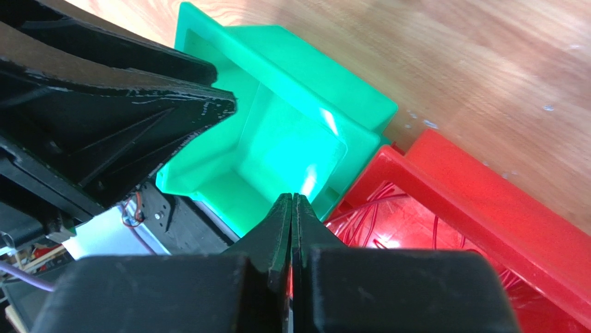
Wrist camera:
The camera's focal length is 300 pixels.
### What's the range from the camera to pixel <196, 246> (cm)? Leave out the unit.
39.1

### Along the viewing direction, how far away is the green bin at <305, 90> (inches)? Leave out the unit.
5.2

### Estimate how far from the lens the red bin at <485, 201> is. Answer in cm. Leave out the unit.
13.9

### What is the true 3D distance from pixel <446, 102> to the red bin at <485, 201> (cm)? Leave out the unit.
6.1

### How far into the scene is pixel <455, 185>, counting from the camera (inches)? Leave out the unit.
5.5

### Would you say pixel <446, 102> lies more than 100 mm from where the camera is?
yes

